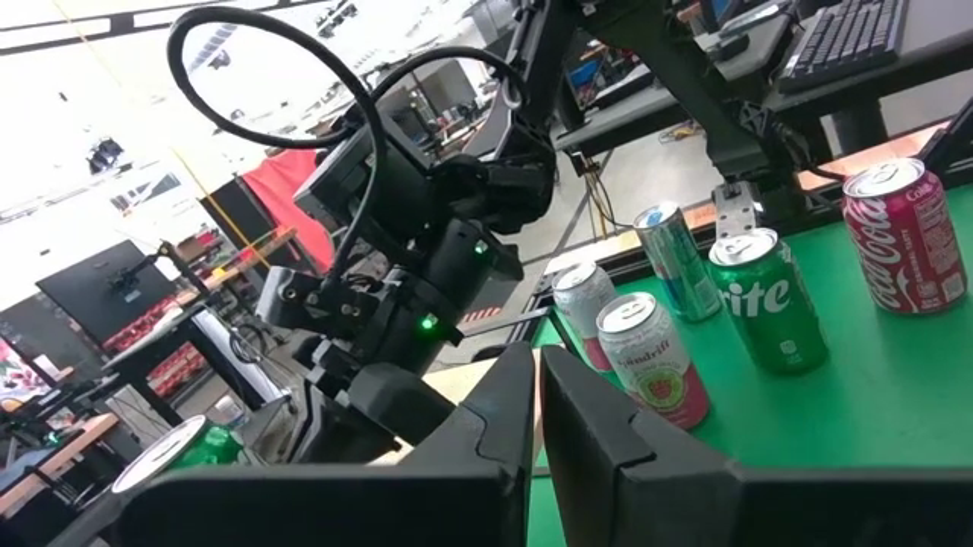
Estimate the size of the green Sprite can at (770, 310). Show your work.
Actual size ≈ 12.8 cm
Edges: (741, 236), (794, 372)
Size in the image = √((794 - 741)² + (372 - 236)²) = 146 px
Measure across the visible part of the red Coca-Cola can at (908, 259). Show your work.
Actual size ≈ 13.1 cm
Edges: (882, 162), (923, 314)
Size in the image = √((923 - 882)² + (314 - 162)²) = 157 px
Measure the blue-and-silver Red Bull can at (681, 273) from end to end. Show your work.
Actual size ≈ 14.0 cm
Edges: (652, 207), (702, 319)
Size in the image = √((702 - 652)² + (319 - 207)²) = 123 px
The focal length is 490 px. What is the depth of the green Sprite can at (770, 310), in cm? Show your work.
Distance = focal length × actual size / size in the image = 490 × 12.8 / 146 = 43.0 cm
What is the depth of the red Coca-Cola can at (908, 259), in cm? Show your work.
Distance = focal length × actual size / size in the image = 490 × 13.1 / 157 = 40.9 cm
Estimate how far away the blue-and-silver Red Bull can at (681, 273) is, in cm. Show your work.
Distance = focal length × actual size / size in the image = 490 × 14.0 / 123 = 55.8 cm
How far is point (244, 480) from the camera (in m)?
0.034
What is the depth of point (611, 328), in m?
0.421
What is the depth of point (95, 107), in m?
4.391
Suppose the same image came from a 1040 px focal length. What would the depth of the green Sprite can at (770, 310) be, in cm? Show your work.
Distance = focal length × actual size / size in the image = 1040 × 12.8 / 146 = 91.2 cm
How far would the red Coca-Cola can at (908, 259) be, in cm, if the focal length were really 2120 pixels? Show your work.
Distance = focal length × actual size / size in the image = 2120 × 13.1 / 157 = 176.9 cm
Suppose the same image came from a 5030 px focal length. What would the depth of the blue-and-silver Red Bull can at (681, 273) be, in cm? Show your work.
Distance = focal length × actual size / size in the image = 5030 × 14.0 / 123 = 572.5 cm
